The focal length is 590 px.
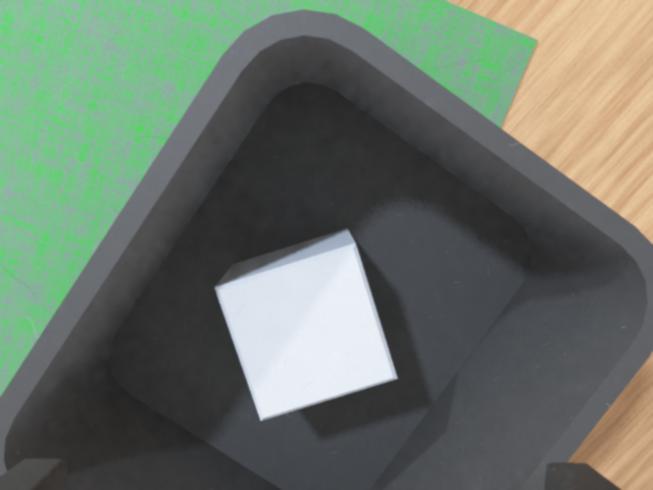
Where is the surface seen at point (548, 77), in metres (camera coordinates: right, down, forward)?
(0.081, -0.061, 0.215)

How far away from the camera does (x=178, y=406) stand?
0.735 ft

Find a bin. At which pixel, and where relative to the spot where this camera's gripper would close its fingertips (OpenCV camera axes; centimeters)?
(444, 257), offset (4.7, -3.6, 11.6)

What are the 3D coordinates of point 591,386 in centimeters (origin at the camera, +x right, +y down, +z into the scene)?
(6.7, 3.6, 15.0)

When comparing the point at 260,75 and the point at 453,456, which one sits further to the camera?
the point at 453,456

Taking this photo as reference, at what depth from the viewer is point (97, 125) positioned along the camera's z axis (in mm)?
212

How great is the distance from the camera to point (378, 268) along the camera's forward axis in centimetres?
21.9

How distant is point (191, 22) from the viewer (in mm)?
209

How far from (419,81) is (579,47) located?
0.110 metres

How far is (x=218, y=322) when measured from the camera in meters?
0.220

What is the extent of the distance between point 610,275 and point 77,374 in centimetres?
16.3

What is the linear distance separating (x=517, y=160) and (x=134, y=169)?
0.453ft

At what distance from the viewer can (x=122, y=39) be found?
0.685 feet

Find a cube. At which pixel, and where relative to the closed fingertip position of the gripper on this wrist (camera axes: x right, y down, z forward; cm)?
(305, 325), offset (-0.3, -1.6, 7.3)

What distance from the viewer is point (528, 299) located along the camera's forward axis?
0.686 feet

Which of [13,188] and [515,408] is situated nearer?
[515,408]

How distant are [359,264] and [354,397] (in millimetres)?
73

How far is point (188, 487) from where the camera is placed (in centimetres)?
19.4

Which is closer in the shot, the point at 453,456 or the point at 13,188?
the point at 453,456
